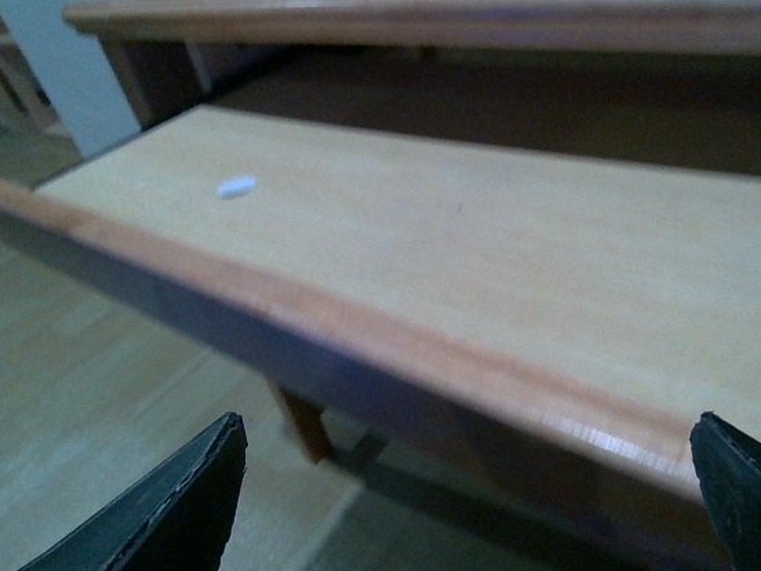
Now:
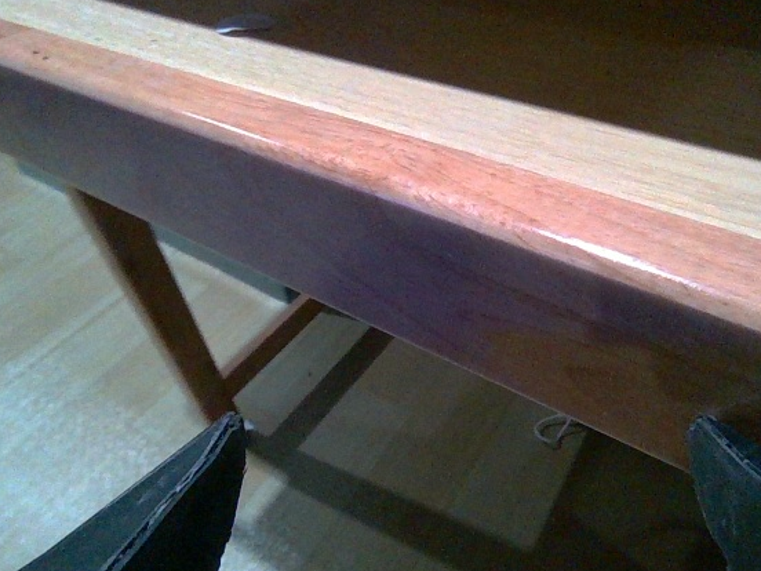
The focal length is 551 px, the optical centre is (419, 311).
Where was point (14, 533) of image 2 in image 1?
hidden
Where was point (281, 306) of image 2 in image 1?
hidden
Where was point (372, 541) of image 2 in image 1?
[444, 532]
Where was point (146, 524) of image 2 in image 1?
on the gripper
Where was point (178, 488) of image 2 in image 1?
on the gripper
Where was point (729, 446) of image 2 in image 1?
on the gripper
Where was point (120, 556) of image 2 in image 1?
on the gripper
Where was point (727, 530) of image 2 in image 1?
on the gripper
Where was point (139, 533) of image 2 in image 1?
on the gripper
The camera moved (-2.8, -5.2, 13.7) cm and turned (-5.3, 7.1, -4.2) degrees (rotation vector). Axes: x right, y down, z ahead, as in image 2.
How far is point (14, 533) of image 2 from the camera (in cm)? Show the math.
Same point in image 1: hidden, so can't triangulate
Depth ~ 76.4 cm
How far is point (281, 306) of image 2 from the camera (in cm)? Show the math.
Same point in image 1: hidden, so can't triangulate
Depth ~ 102.5 cm
